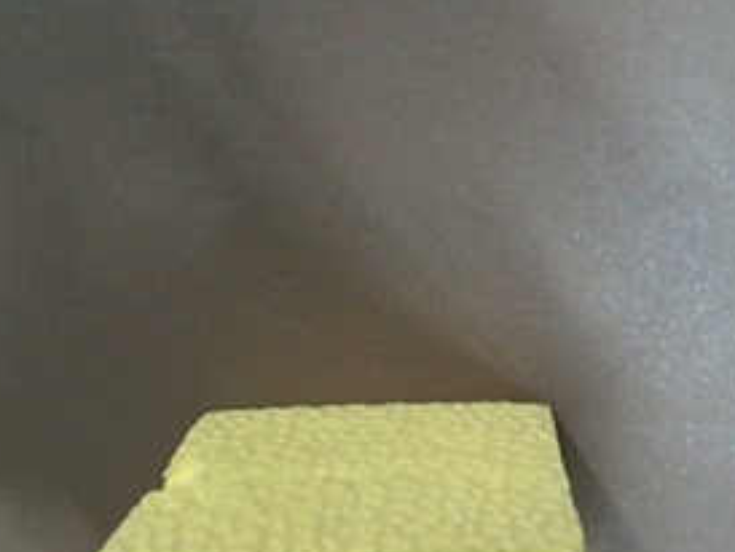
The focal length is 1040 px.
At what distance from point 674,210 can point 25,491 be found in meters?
0.119

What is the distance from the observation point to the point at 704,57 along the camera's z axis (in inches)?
6.27

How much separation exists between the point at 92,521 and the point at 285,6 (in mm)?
93

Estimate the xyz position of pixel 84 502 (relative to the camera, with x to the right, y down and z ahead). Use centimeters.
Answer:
(-4.8, 3.9, 18.2)

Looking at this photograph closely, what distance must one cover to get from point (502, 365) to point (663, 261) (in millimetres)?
31

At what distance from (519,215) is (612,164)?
1.7cm

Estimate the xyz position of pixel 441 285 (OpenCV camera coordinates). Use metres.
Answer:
(0.012, 0.001, 0.170)

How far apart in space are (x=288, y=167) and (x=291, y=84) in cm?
1.3

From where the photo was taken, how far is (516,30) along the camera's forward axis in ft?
0.530

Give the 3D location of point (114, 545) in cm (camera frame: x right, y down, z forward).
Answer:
(-3.0, 3.2, 12.6)

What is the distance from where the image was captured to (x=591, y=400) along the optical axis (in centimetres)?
17.1

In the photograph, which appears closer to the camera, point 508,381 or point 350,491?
point 350,491

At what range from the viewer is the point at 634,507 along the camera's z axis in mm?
174

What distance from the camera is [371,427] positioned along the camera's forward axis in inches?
6.45

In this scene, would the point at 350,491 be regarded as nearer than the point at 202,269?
Yes

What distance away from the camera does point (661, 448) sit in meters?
0.171

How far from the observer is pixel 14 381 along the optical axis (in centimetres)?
18.0

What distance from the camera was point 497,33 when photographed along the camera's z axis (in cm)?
16.2

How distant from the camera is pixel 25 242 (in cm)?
17.5

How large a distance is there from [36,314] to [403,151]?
67mm
